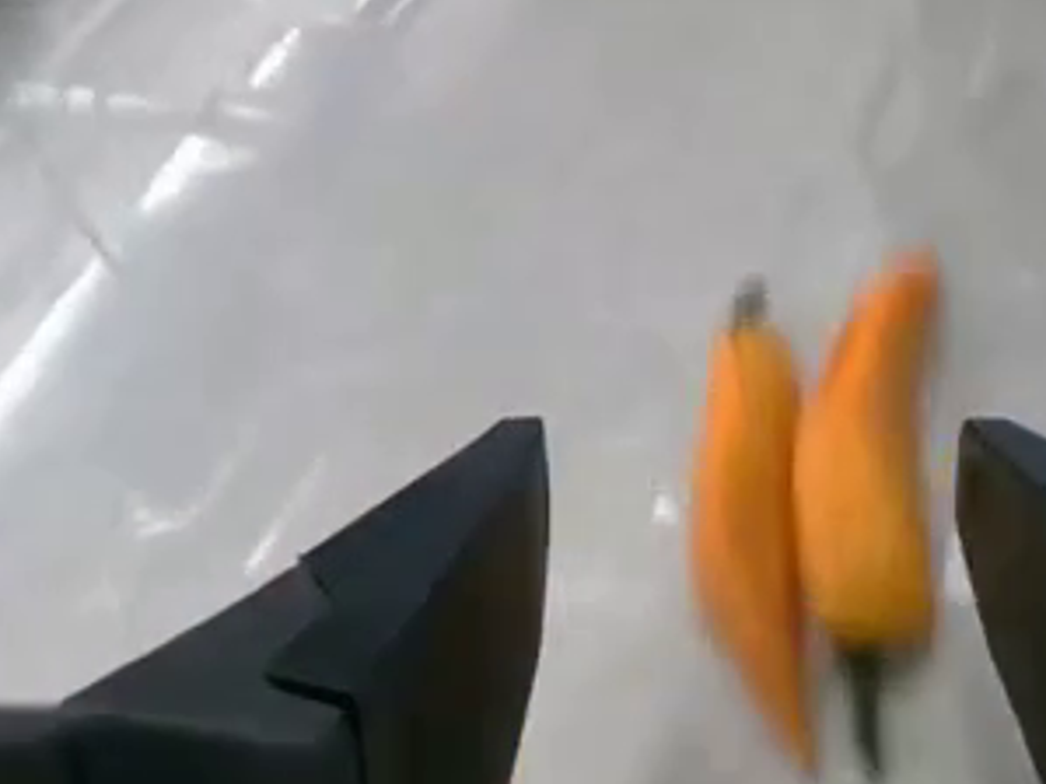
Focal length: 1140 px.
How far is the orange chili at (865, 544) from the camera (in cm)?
13.9
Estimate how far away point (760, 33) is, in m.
0.197
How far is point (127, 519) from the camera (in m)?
0.162
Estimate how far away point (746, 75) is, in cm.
19.2
